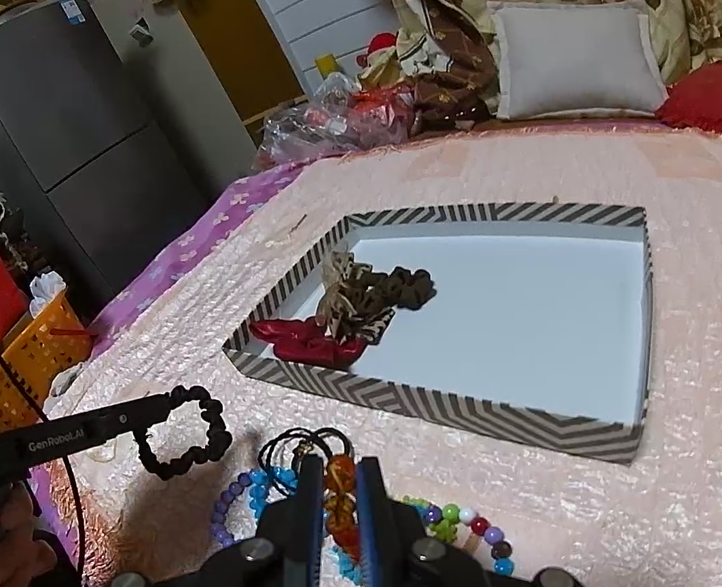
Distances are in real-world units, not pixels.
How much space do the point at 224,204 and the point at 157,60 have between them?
1.24 meters

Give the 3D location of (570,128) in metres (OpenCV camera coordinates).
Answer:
(0.353, -0.290, 0.602)

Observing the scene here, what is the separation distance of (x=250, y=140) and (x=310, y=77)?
17.26 inches

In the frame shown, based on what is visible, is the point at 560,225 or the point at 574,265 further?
the point at 560,225

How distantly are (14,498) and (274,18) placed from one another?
1519mm

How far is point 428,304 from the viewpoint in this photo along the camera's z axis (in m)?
0.35

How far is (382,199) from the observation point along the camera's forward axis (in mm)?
603

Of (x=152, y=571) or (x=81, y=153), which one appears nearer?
(x=152, y=571)

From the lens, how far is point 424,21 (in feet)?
2.91

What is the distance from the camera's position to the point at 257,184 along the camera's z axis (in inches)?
37.24

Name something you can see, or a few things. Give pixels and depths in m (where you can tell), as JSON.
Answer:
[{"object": "amber bead strand", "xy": [342, 502]}, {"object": "striped rectangular cardboard box", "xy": [446, 412], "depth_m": 0.234}, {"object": "black beaded bracelet", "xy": [189, 432]}]

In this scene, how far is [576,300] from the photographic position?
28.9 cm

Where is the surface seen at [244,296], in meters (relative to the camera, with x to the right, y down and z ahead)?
(-0.146, 0.002, 0.512)

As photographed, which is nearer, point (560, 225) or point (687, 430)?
point (687, 430)

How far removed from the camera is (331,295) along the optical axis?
351 millimetres

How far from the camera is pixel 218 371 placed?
1.299ft

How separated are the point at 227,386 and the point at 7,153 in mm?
1341

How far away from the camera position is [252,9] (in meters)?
1.19
